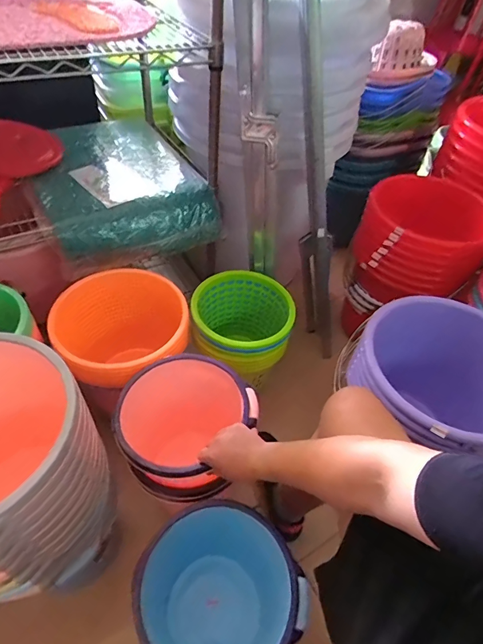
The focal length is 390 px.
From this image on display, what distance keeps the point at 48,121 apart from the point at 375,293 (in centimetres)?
120.0

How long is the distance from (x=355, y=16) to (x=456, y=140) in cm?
44.0

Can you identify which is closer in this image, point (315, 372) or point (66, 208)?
point (66, 208)

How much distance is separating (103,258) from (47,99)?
65.0cm

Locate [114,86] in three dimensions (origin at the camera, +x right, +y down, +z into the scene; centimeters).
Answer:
(-40.9, -76.1, 127.2)

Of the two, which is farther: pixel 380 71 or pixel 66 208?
pixel 380 71

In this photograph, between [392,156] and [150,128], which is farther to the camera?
[392,156]

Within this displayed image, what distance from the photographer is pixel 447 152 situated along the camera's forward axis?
1.145 m

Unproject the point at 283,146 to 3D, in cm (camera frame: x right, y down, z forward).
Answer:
(10.8, -45.1, 101.2)

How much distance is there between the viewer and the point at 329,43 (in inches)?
38.96

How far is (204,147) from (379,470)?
0.885m

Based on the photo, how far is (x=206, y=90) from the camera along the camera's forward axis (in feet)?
2.933

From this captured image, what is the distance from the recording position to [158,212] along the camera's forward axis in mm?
966

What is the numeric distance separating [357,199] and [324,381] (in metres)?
0.654

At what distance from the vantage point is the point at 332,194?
4.511 ft

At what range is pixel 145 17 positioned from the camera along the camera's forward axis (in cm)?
85.7

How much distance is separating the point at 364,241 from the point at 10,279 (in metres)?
0.964

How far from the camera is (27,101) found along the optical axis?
126.9 centimetres

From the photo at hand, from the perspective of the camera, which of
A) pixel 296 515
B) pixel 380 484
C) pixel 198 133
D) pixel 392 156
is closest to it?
pixel 380 484

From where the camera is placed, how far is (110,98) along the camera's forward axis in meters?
1.302

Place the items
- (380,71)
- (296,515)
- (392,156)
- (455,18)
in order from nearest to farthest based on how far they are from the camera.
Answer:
(296,515) < (380,71) < (392,156) < (455,18)

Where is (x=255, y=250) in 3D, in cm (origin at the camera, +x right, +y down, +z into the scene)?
(3.7, -18.6, 103.0)

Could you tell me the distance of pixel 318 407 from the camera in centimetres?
129.6
